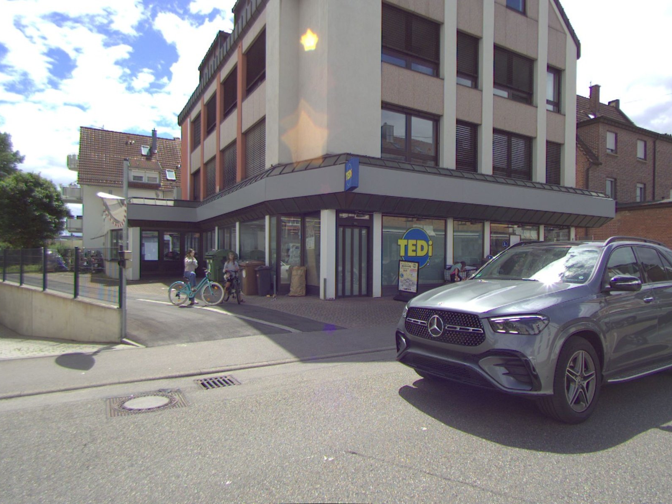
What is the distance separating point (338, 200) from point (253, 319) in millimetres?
4274

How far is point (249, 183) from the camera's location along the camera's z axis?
13973 millimetres

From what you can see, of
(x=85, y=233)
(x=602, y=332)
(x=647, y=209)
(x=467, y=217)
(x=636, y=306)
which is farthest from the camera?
(x=85, y=233)

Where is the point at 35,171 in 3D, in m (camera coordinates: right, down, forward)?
(-29.11, -7.47, 39.46)

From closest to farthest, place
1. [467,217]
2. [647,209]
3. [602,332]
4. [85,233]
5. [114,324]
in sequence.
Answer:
[602,332], [114,324], [467,217], [647,209], [85,233]

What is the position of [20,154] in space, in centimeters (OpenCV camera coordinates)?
(-4648, -1378, 5990)

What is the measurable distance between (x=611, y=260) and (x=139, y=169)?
1485 inches

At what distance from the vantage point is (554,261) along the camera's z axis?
21.6ft

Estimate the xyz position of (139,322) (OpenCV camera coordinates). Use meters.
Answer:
(-3.81, 1.31, 7.90)

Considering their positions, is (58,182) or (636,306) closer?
(636,306)

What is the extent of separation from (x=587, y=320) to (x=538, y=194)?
12.7 meters

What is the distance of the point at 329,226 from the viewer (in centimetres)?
1199

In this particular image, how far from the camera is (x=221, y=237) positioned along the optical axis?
724 inches

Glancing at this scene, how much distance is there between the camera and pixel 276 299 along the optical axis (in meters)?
11.2

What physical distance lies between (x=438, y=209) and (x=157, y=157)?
34.0 m

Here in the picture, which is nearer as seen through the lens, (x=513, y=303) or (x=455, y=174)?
(x=513, y=303)

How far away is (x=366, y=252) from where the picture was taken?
12.8m

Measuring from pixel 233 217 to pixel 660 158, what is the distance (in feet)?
107

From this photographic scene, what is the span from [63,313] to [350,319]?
6478 mm

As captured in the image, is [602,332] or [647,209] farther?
[647,209]

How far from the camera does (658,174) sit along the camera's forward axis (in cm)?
3147

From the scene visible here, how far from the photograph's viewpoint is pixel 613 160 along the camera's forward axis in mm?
28358

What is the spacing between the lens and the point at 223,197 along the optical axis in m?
16.9
